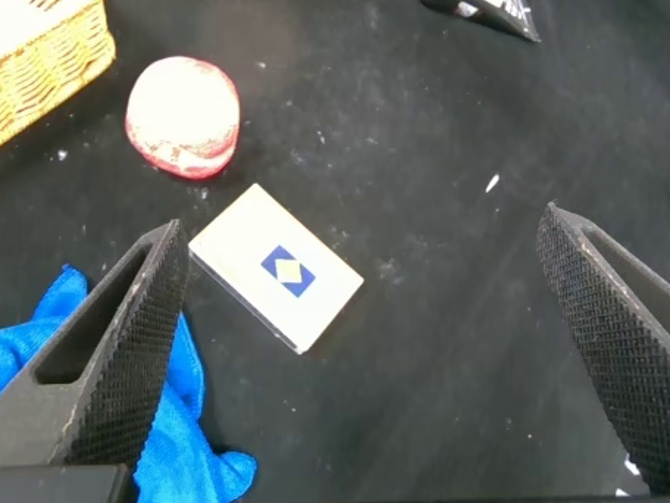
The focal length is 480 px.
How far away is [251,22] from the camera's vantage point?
1.236ft

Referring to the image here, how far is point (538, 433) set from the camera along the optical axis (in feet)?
1.09

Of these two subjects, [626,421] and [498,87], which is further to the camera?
[498,87]

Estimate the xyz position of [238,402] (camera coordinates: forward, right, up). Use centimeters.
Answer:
(28.0, -5.7, -8.9)

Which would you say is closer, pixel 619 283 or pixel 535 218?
pixel 619 283

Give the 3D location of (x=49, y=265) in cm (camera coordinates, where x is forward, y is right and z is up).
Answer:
(27.4, -16.8, -0.8)

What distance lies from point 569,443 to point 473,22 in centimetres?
37.6

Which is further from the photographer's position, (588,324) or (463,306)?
(463,306)

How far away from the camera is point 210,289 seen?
0.30 m

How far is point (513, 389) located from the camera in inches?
13.31

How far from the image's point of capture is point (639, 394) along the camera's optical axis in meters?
0.09

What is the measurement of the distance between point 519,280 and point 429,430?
5.45 inches

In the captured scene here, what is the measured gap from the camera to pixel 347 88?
384 millimetres

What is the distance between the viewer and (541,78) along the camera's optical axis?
0.46m

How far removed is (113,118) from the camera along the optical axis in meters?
0.32

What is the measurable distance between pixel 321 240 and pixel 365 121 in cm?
11.2

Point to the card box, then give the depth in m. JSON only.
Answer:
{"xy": [278, 269], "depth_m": 0.298}

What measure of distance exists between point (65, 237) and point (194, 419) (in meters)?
0.14
